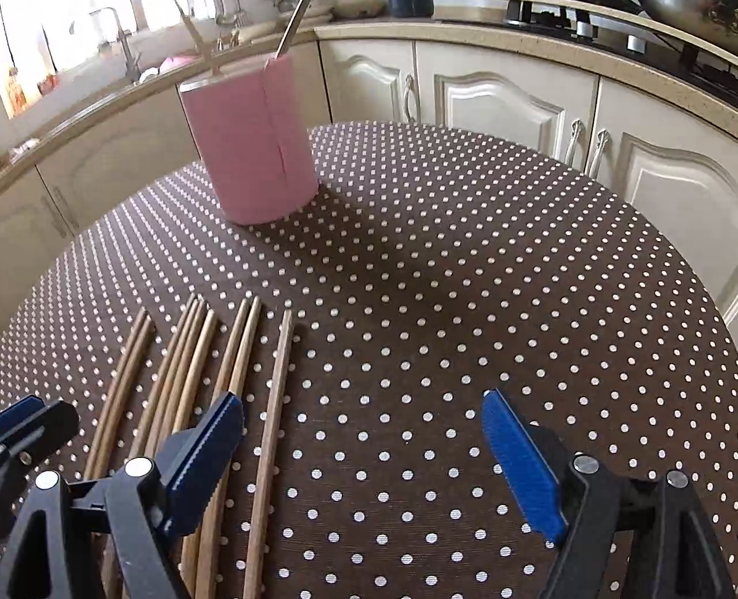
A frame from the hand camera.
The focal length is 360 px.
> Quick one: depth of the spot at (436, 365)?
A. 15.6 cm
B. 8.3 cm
A. 15.6 cm
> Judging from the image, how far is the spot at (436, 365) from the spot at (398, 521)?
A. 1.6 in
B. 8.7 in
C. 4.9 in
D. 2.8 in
D. 2.8 in
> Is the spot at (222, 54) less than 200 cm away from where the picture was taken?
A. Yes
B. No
A. Yes
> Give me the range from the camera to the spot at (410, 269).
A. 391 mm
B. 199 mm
B. 199 mm
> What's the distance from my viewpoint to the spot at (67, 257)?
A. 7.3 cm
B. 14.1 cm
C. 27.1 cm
C. 27.1 cm
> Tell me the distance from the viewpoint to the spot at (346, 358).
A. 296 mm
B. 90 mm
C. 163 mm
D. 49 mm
C. 163 mm
